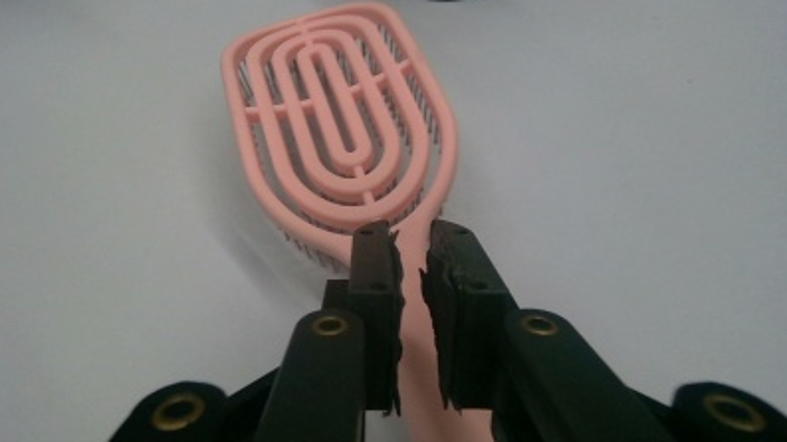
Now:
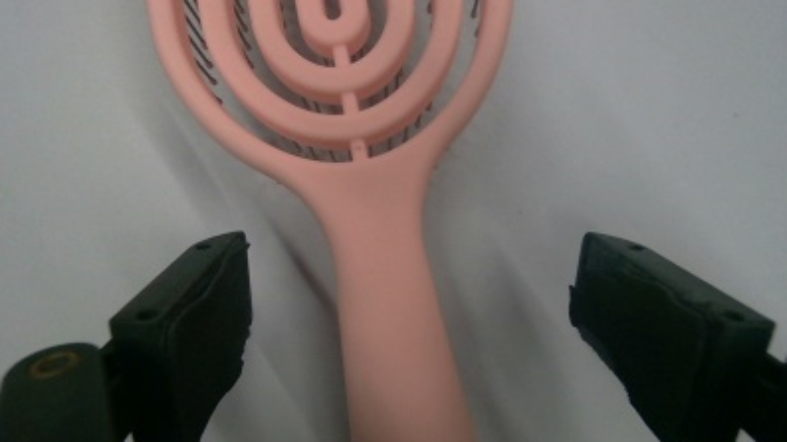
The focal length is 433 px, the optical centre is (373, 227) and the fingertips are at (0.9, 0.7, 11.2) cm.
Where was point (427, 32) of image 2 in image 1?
[408, 156]
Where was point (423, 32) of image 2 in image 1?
[406, 157]
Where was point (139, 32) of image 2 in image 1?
[214, 182]
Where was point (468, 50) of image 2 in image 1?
[436, 162]
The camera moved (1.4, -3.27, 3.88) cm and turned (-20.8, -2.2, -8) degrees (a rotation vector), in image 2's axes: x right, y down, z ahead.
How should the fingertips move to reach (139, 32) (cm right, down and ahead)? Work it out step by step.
In image 1: (214, 182)
Lens distortion: small
With the camera's turn undone = (214, 182) rotated by (20.8, 2.2, 8) degrees = (235, -13)
Parallax in x = 235 − 139 = 96 px
Pixels from centre = 235 − 373 = -138 px
Depth = (focal length × move right − pixels from centre × move ahead) ÷ parallax = (433 × 1.4 − (-138) × 3.88) ÷ 96 = (606.2 − (-535.44)) ÷ 96 = 1141.64 ÷ 96 = 11.9 cm
Right of the camera = (x − centre x) × depth ÷ focal length = (139 − 373) × 11.9 ÷ 433 = -6.4 cm
Down from the camera = (y − centre y) × depth ÷ focal length = (32 − 227) × 11.9 ÷ 433 = -5.4 cm
Offset = (right, down, depth) − fingertips = (-6.4, -5.4, 11.9) − (0.9, 0.7, 11.2) = (-7.3, -6.1, 0.7) cm
Would the fingertips close on that exact spot? no
